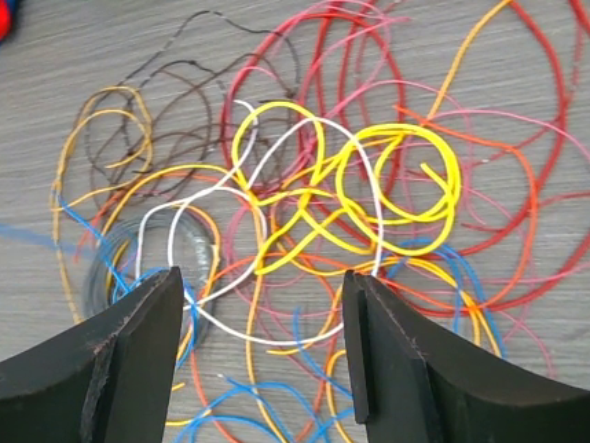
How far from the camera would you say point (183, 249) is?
Roughly 0.399 metres.
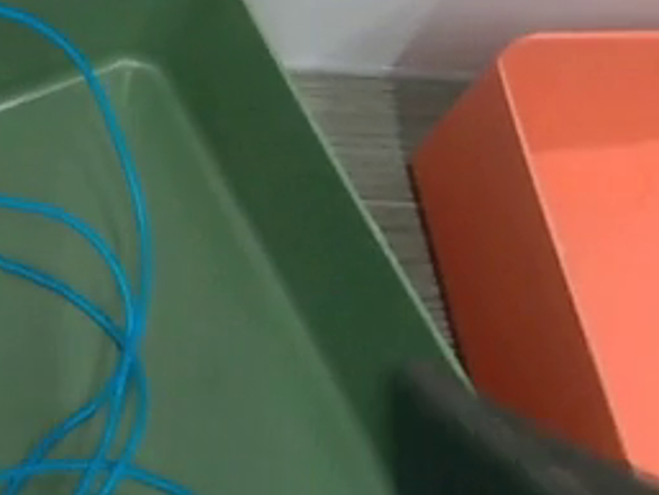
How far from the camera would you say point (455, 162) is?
Roughly 0.268 metres.
